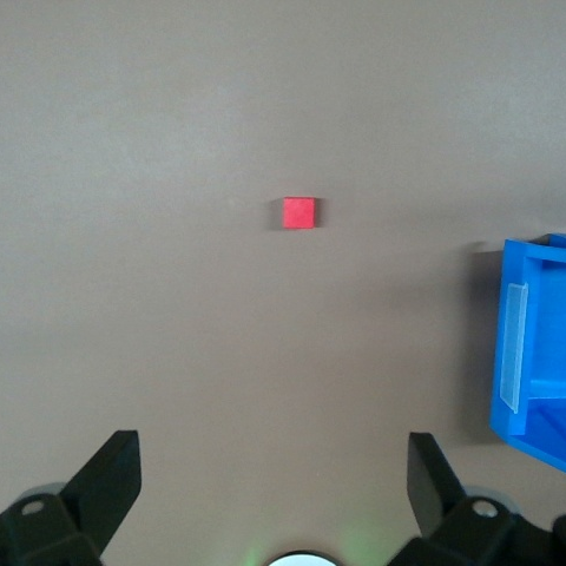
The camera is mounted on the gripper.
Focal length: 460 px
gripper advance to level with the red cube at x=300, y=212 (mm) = 384
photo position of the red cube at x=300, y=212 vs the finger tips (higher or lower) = higher
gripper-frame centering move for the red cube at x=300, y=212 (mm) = right 9, up 117
